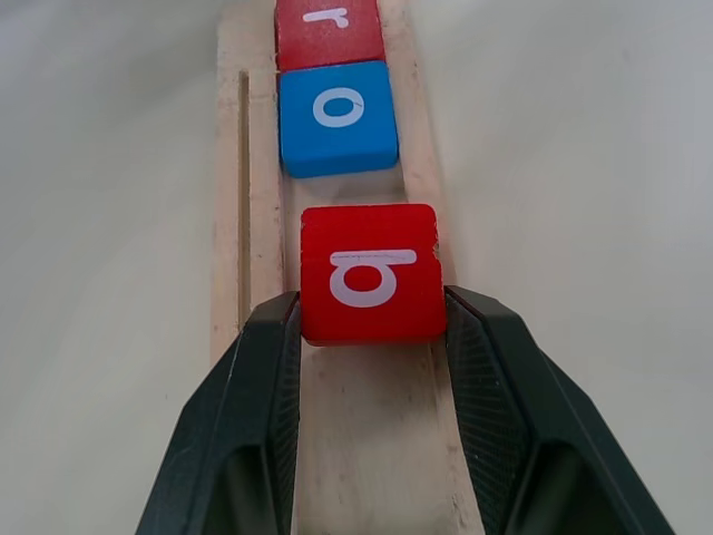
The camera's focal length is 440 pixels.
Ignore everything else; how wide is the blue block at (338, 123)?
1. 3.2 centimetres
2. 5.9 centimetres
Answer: 1
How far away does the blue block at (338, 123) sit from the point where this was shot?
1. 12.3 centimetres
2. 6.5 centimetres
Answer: 1
